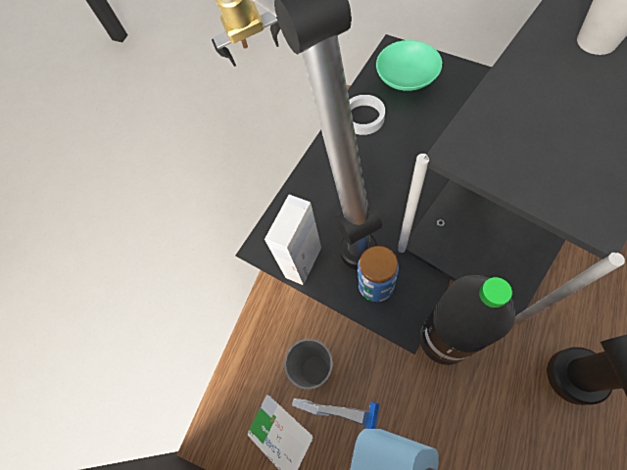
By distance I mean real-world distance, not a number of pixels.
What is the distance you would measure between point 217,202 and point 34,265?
882 millimetres

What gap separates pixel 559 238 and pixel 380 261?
0.369 meters

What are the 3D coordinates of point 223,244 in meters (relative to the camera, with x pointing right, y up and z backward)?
(-0.399, -0.041, -1.819)

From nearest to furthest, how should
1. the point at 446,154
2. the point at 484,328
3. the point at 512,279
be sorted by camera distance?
the point at 484,328 → the point at 446,154 → the point at 512,279

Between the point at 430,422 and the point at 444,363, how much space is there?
98 mm

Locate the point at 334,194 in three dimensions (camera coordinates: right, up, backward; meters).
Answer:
(0.045, 0.087, -0.874)

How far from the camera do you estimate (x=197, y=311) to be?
1705 millimetres

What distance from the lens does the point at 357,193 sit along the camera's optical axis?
1.967 ft

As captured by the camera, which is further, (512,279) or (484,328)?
(512,279)

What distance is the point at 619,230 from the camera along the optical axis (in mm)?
459

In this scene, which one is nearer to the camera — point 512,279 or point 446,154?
point 446,154

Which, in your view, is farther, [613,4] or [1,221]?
[1,221]

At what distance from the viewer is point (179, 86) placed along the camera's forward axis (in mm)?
2240

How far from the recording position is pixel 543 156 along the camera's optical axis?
0.508m

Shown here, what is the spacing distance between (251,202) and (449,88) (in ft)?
3.714

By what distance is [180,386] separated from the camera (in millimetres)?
1589

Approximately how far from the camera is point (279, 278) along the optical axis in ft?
2.657

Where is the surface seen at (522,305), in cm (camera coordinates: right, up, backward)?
(37.2, -12.5, -72.6)

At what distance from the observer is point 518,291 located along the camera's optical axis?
73.7cm

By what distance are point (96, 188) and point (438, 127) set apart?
1748 millimetres

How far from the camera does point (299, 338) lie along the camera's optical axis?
76.0 cm

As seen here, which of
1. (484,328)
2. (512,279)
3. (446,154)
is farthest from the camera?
(512,279)

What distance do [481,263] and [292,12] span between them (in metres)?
0.571
